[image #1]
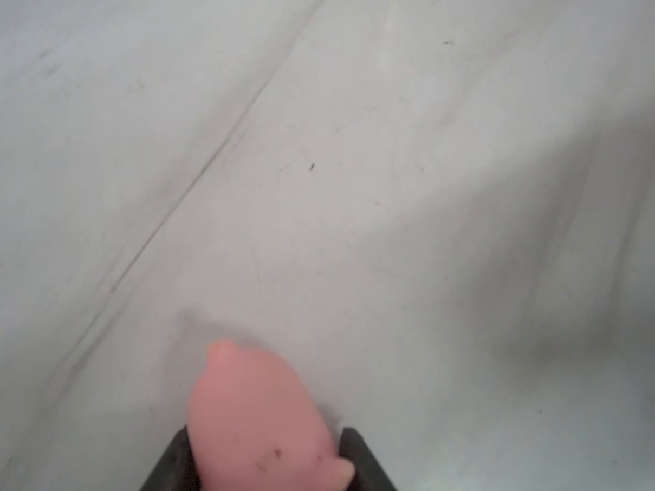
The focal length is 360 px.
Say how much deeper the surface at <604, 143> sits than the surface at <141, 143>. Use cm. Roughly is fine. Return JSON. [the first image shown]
{"answer_cm": 3}
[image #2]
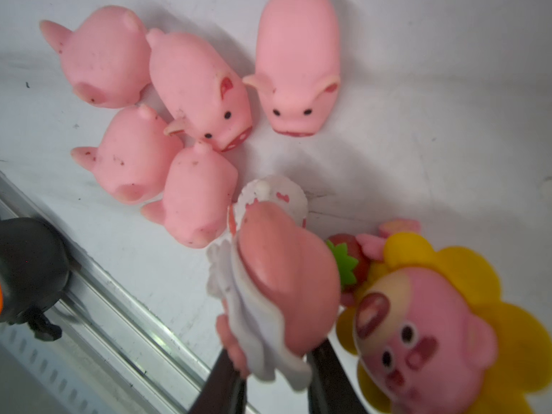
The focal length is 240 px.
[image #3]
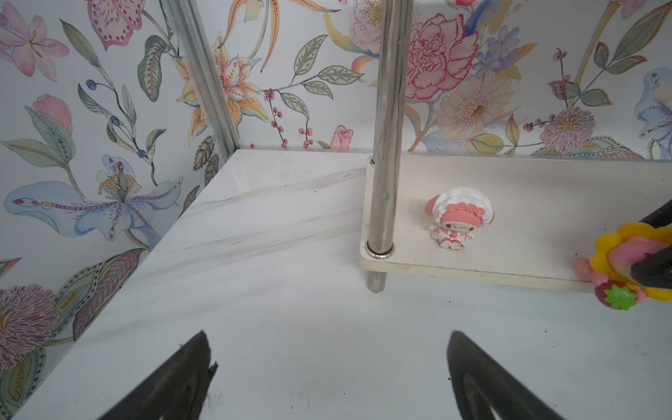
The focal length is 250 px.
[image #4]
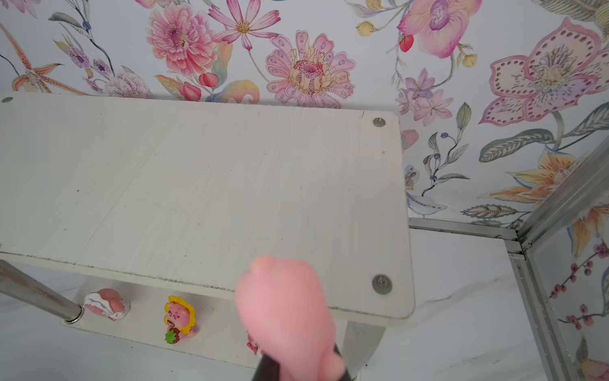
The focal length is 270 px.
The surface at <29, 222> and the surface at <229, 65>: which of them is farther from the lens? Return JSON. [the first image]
{"answer": "surface at <229, 65>"}
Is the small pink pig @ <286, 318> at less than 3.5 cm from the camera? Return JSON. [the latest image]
{"answer": false}
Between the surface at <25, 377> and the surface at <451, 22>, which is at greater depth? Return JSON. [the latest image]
{"answer": "surface at <25, 377>"}
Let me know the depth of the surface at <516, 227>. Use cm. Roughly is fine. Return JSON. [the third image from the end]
{"answer_cm": 10}
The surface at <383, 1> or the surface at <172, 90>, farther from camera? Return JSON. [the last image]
{"answer": "surface at <172, 90>"}
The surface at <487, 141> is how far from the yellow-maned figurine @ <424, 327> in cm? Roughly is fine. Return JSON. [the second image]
{"answer_cm": 7}
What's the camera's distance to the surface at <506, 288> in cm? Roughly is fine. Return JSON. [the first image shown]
{"answer_cm": 12}
